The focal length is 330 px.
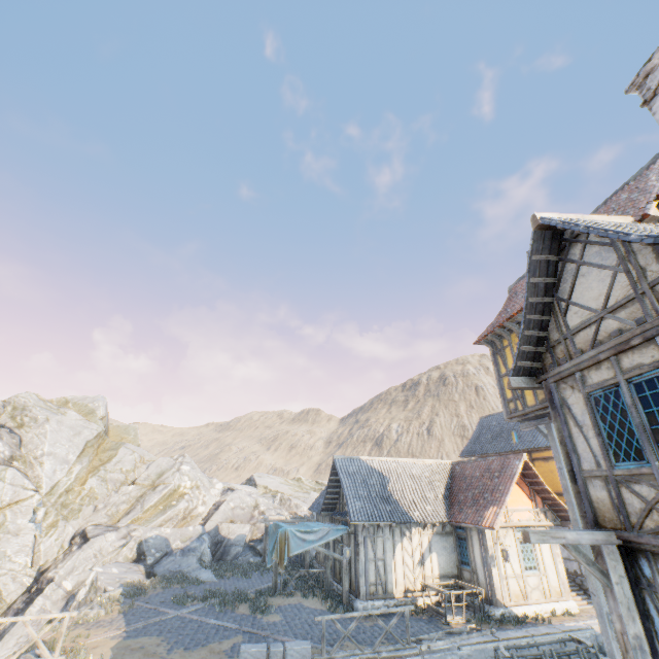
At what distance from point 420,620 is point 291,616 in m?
5.26

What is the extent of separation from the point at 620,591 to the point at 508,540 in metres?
11.7

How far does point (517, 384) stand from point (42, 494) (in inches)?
1167

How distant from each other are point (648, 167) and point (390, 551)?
17350 millimetres

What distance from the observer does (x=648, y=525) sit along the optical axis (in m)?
5.12

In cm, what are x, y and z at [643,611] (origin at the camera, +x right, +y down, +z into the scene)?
(506, 454, 531)

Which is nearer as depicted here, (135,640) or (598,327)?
(598,327)

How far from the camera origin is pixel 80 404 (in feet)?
99.0

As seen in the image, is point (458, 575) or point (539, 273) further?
point (458, 575)

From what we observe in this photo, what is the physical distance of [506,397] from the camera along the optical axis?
11.5 metres

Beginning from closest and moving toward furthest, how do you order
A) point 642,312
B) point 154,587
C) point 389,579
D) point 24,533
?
point 642,312 < point 389,579 < point 154,587 < point 24,533

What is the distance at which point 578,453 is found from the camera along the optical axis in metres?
6.52

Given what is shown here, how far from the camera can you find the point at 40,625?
17125mm

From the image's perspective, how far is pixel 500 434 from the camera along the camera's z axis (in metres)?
22.3

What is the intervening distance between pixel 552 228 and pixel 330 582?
62.1ft

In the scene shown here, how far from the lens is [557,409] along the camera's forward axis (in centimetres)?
705

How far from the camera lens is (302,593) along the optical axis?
16.0 m

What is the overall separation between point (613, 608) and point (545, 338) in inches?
191

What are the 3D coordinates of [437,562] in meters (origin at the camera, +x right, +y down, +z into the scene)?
(5.21, 11.29, 15.95)

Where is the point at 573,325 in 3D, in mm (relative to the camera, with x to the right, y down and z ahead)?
(5009, -74, 6777)

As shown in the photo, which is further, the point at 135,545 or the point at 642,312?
the point at 135,545

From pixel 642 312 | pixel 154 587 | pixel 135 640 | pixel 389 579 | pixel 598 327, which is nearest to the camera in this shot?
pixel 642 312

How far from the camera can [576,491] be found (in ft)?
21.5
